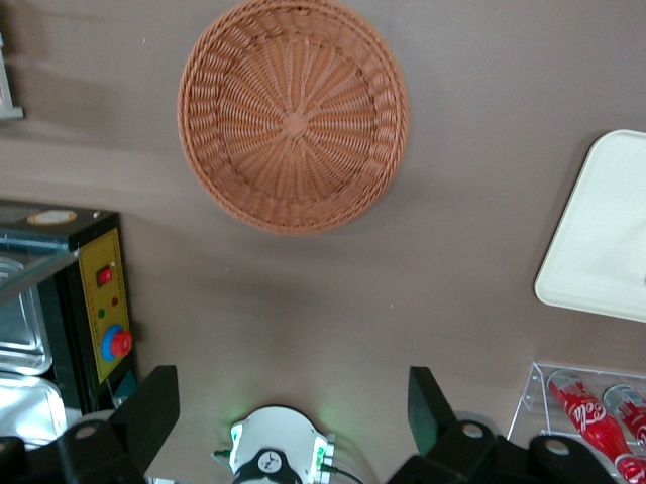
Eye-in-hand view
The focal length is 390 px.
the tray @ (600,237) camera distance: 22 inches
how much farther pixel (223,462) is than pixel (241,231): 6 inches
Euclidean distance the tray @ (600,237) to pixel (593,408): 10 inches
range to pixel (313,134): 21 inches
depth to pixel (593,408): 23 inches
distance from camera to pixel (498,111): 20 inches
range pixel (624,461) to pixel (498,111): 19 inches
